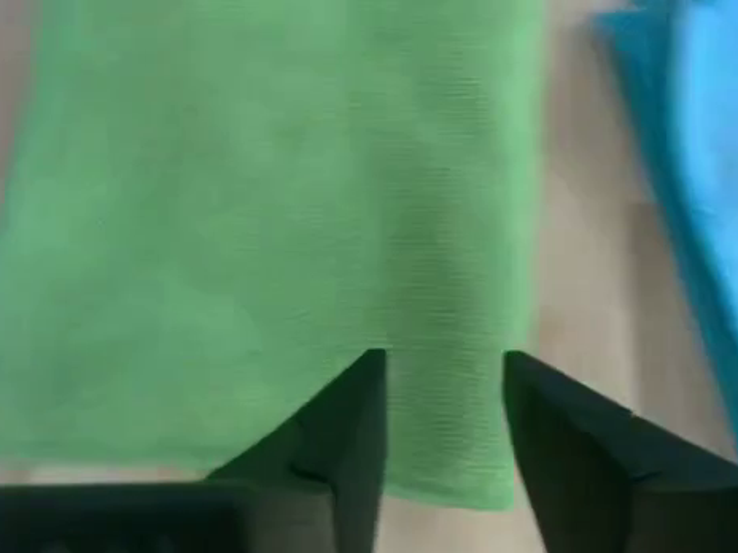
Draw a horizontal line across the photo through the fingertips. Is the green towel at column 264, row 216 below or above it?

above

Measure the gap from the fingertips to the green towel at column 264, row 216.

around 8.2 centimeters

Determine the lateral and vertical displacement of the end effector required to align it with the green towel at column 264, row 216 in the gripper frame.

left by 5.4 centimeters; up by 2.0 centimeters

